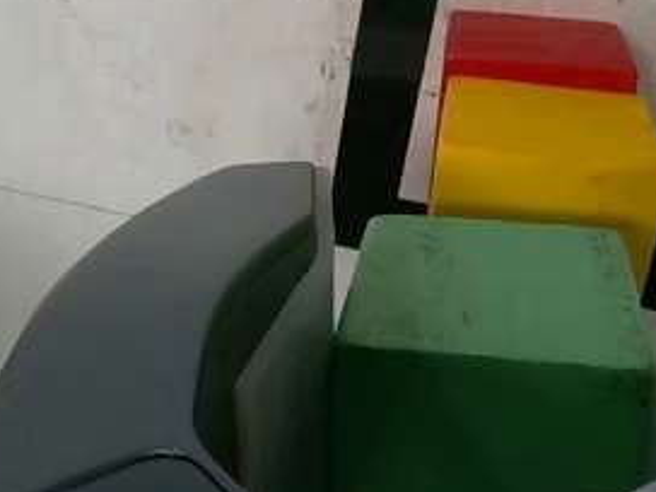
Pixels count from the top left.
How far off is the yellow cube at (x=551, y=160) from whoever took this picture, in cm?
15.6 centimeters
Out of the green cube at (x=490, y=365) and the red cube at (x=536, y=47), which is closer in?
the green cube
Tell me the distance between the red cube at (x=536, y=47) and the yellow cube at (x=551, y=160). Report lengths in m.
0.053 meters
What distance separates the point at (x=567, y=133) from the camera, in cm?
16.6 centimeters
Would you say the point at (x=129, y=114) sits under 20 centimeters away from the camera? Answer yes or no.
no
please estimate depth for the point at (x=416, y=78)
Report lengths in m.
0.240 meters
